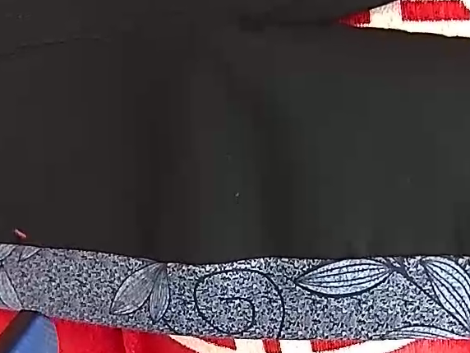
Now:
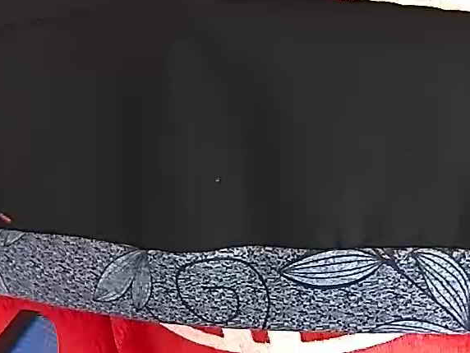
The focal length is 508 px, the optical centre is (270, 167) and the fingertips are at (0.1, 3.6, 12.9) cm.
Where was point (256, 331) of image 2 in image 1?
[269, 341]
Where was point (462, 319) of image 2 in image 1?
[467, 324]
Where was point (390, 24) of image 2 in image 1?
[397, 51]
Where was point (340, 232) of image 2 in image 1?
[350, 244]
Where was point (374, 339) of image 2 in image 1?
[383, 346]
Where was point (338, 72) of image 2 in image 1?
[349, 95]
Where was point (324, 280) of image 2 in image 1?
[337, 289]
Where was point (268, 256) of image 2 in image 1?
[284, 267]
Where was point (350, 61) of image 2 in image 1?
[361, 84]
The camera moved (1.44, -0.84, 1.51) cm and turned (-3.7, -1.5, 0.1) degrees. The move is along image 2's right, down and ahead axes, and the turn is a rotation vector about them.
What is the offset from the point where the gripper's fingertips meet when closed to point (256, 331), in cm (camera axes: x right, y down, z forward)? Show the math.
In image 1: (269, 341)
Lens distortion: small
Corrected for the turn = (269, 341) rotated by (3.7, 1.5, -0.1) degrees = (282, 305)
Disparity in x = 282 − 256 = 26 px
Pixels from centre = 282 − 270 = 12 px
Depth = (focal length × move right − pixels from centre × move ahead) / disparity = (508 × 1.44 − 12 × 1.51) / 26 = (731.52 − 18.12) / 26 = 713.4 / 26 = 27.4 cm
Right of the camera ≈ -0.8 cm
Down from the camera ≈ 9.2 cm
Offset = (right, down, depth) − fingertips = (-0.8, 9.2, 27.4) − (0.1, 3.6, 12.9) = (-0.9, 5.6, 14.5) cm
Would closing now pinch that exact spot? no
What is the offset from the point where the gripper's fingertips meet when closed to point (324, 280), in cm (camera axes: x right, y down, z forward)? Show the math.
In image 1: (337, 289)
Lens distortion: small
Corrected for the turn = (337, 289) rotated by (3.7, 1.5, -0.1) degrees = (350, 255)
Disparity in x = 350 − 324 = 26 px
Pixels from centre = 350 − 270 = 80 px
Depth = (focal length × move right − pixels from centre × move ahead) / disparity = (508 × 1.44 − 80 × 1.51) / 26 = (731.52 − 120.8) / 26 = 610.72 / 26 = 23.5 cm
Right of the camera = (x − centre x) × depth / focal length = (324 − 270) × 23.5 / 508 = 2.5 cm
Down from the camera = (y − centre y) × depth / focal length = (280 − 167) × 23.5 / 508 = 5.2 cm
Offset = (right, down, depth) − fingertips = (2.5, 5.2, 23.5) − (0.1, 3.6, 12.9) = (2.4, 1.6, 10.6) cm
Would closing now pinch that exact spot? no
